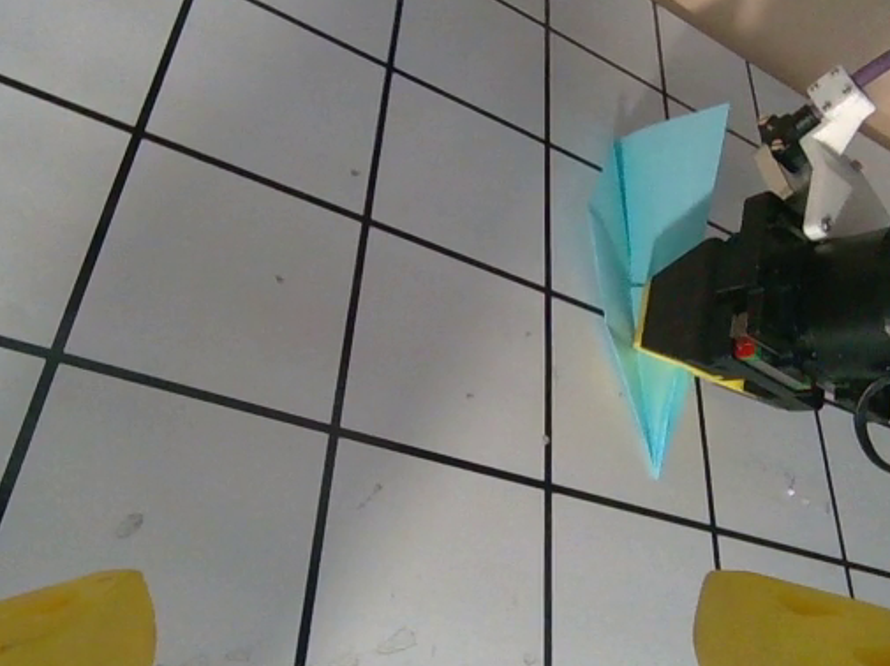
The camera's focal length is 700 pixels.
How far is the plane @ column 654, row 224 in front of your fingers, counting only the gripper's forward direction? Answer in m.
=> Approximately 0.296 m.
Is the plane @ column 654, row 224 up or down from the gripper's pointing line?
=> Down.
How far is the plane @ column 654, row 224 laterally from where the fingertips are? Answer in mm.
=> 126 mm to the right.
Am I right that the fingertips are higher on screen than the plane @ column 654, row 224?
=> No.
